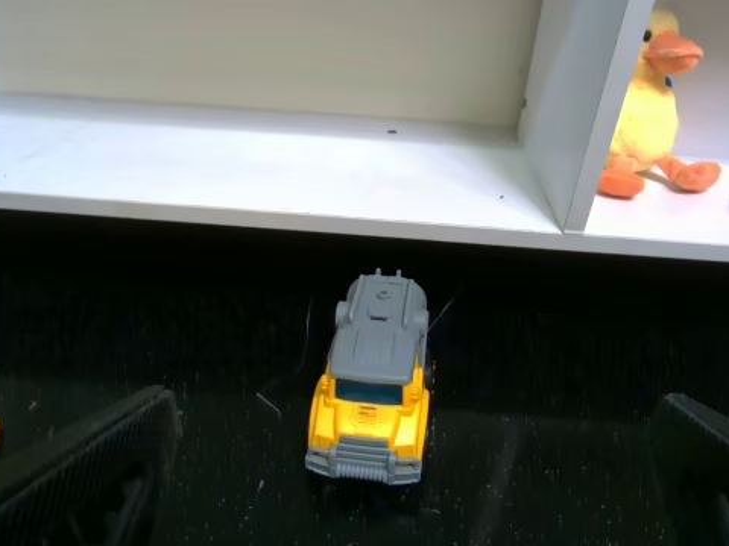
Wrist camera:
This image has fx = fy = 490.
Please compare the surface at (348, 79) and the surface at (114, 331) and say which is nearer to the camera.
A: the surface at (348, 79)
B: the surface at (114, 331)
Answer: B
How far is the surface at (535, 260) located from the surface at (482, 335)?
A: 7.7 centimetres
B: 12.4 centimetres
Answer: B
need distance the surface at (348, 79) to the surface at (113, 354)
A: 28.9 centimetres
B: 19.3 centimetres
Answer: A
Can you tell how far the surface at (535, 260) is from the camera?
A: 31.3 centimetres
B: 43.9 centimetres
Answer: B
